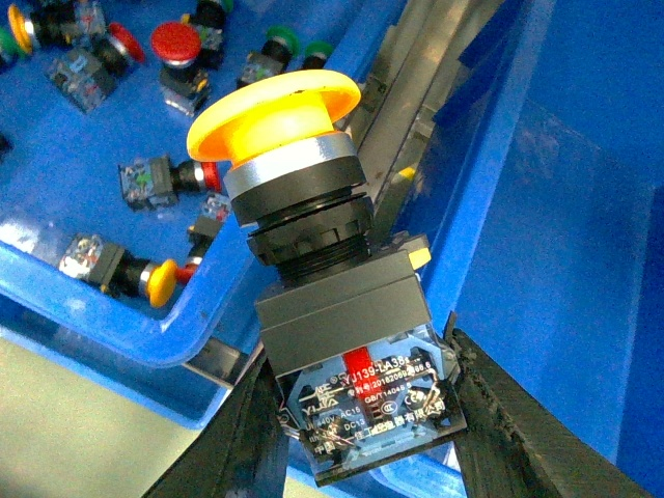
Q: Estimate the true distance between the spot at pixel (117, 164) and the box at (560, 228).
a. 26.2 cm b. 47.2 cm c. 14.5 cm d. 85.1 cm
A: b.
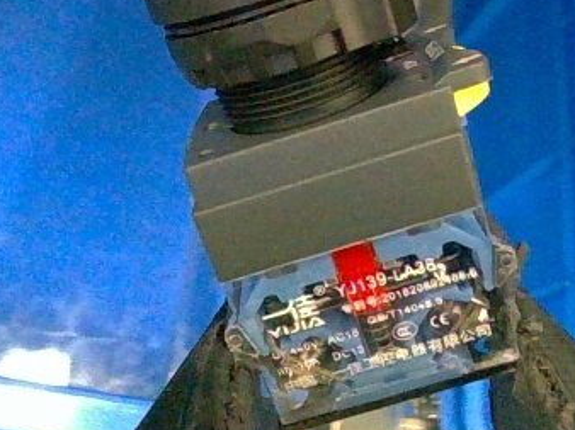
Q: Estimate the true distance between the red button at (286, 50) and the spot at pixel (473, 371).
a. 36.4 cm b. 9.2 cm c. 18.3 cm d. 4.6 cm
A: d.
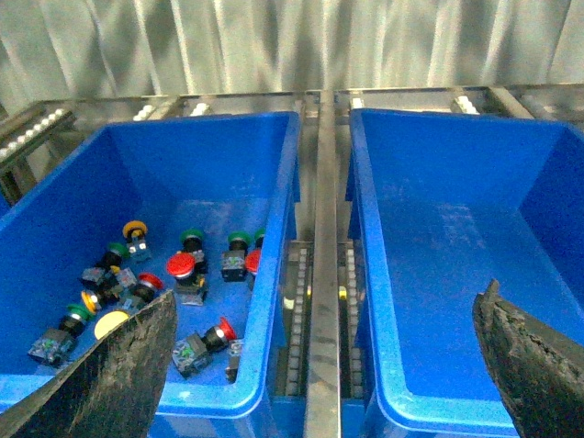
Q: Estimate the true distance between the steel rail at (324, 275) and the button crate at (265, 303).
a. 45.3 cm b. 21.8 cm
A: b.
